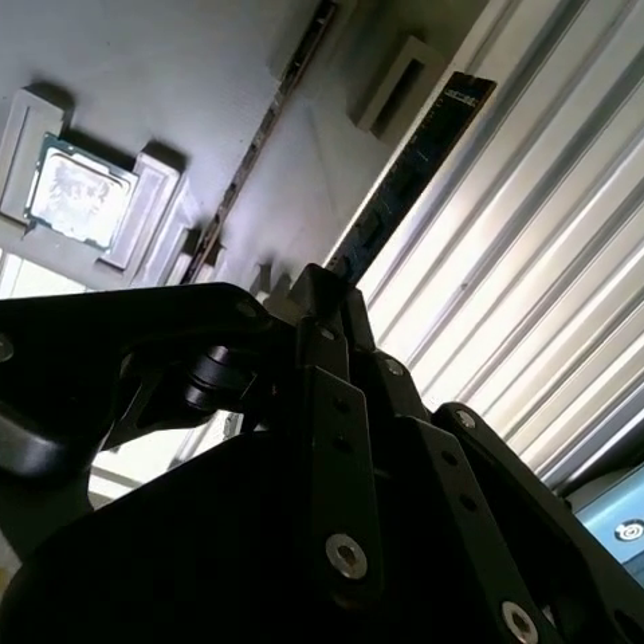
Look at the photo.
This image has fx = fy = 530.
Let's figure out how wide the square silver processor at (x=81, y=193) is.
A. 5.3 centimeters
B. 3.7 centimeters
B
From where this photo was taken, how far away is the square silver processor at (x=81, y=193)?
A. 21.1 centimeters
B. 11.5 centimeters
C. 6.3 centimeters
A
